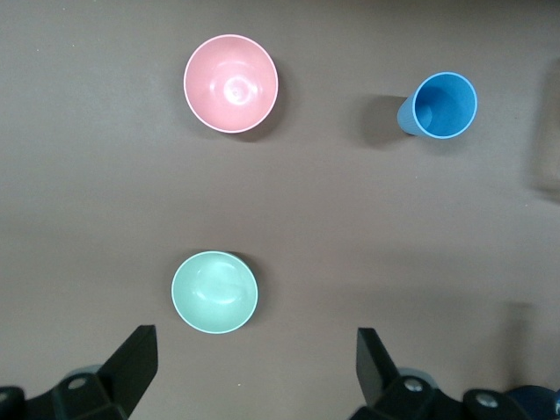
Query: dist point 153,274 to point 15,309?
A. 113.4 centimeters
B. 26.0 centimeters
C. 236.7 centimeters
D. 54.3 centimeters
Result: B.
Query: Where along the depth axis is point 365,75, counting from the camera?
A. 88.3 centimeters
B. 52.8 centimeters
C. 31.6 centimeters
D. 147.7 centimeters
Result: B.
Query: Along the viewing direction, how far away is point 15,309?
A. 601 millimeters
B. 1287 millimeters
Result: A.
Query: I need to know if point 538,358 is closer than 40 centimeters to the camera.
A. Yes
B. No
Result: B.
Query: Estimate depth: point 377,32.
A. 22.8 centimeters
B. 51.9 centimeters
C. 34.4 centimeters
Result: B.
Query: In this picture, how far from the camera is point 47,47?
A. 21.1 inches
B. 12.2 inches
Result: A.
